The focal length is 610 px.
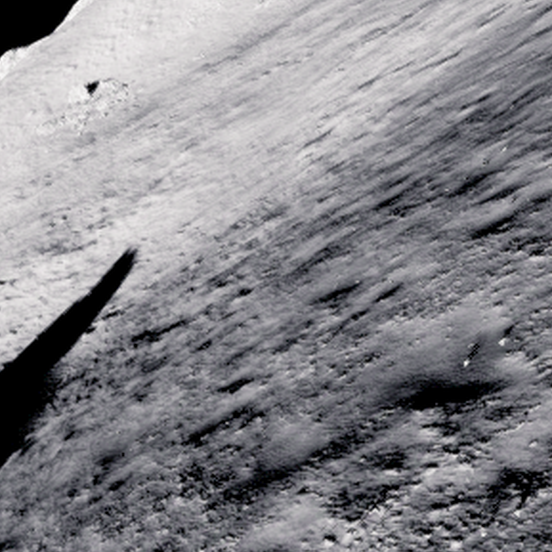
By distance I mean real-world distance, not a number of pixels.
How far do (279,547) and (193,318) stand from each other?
420 inches

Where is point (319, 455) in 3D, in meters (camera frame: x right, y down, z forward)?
(0.37, 1.51, 4.93)

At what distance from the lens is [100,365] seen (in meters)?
17.9

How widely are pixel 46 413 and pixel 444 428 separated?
15173 millimetres

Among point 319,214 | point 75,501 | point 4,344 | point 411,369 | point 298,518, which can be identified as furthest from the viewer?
point 4,344

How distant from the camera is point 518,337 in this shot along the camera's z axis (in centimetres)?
474

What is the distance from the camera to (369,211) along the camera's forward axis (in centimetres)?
1164

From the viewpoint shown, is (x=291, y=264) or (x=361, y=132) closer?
(x=291, y=264)

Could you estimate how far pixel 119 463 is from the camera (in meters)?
8.36

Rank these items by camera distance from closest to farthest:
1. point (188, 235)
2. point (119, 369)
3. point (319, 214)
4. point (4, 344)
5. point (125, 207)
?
point (319, 214), point (119, 369), point (188, 235), point (4, 344), point (125, 207)

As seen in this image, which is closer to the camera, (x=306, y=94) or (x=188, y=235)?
(x=188, y=235)

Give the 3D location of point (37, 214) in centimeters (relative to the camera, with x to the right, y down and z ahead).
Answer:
(-1724, -395, 4638)

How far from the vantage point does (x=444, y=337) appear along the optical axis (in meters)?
5.54

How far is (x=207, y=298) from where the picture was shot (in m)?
15.4

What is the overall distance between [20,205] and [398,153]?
1766 inches

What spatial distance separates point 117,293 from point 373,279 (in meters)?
20.3

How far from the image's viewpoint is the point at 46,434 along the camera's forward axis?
47.3 ft

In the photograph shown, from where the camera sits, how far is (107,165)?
152 ft

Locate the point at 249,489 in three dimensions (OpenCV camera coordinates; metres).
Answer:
(-0.24, 1.89, 5.14)

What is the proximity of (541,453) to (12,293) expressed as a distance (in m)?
37.1

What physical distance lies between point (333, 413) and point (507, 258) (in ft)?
7.64

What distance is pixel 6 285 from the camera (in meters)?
38.0

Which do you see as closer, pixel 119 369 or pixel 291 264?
pixel 291 264
